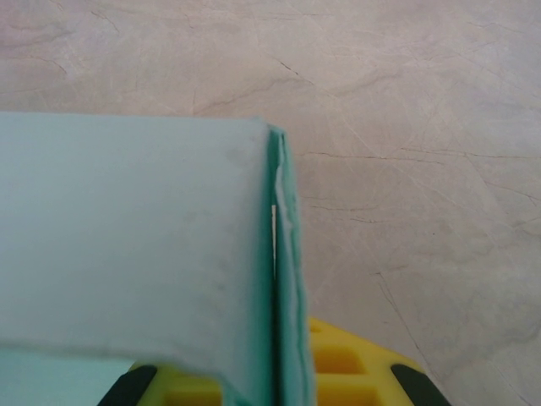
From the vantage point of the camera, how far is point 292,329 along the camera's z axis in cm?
7.8

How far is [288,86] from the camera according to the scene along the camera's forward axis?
0.659 feet

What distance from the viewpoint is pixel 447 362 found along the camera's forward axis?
116mm

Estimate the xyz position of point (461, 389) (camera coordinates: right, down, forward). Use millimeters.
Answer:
(66, 63, 111)

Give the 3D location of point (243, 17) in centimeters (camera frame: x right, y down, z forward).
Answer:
(-1.8, -14.0, 24.8)

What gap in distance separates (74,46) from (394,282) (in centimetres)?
28.4

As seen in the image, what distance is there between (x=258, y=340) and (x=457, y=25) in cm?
23.3

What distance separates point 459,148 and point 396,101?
4.3 cm

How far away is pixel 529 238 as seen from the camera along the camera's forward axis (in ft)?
0.441

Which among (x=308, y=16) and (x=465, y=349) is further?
(x=308, y=16)

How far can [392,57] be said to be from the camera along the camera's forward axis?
0.663ft

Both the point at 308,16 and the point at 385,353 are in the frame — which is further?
the point at 308,16

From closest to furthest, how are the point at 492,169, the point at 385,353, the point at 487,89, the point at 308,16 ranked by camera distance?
the point at 385,353
the point at 492,169
the point at 487,89
the point at 308,16

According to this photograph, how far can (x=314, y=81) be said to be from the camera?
0.200 m

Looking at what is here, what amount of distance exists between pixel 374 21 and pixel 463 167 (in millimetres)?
128

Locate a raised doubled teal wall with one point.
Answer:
(286, 254)

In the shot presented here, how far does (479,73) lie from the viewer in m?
0.185

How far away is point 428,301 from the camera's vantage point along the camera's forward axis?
0.127m
